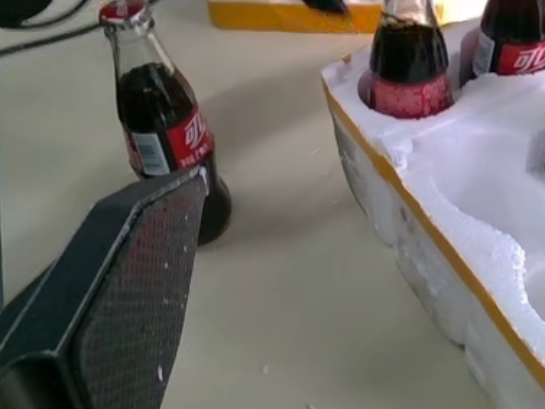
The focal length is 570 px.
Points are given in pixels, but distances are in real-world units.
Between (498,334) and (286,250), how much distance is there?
16.9 cm

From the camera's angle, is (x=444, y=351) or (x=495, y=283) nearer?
(x=495, y=283)

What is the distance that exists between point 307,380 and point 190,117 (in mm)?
167

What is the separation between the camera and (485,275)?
0.802 ft

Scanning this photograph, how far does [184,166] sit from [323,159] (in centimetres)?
12.0

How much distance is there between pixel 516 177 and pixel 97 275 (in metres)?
0.285

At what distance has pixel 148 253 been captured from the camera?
77mm

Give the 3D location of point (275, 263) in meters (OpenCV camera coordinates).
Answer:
(0.003, 0.038, 0.383)

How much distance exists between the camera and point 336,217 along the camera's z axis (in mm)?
398

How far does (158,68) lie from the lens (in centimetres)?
32.3

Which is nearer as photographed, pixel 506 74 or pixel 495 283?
pixel 495 283

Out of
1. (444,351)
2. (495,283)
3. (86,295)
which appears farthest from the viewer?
(444,351)

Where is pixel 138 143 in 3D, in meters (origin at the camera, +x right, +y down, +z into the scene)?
(-0.079, -0.037, 0.345)

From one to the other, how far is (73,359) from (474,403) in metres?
0.284

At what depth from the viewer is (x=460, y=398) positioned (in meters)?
0.304

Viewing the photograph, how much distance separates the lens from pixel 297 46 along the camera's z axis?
0.549m

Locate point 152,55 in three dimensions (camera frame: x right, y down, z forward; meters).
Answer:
(-0.066, -0.083, 0.317)

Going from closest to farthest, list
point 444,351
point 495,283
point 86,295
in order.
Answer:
point 86,295 → point 495,283 → point 444,351

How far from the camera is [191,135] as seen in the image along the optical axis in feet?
1.160

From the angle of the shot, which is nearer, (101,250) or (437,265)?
(101,250)

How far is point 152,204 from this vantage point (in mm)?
80

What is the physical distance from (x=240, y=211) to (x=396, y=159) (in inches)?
5.92

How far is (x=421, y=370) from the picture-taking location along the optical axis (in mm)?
317
